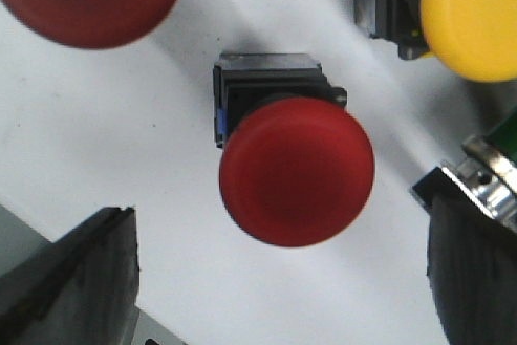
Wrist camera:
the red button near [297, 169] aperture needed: 4 cm.
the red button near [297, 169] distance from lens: 12 cm.
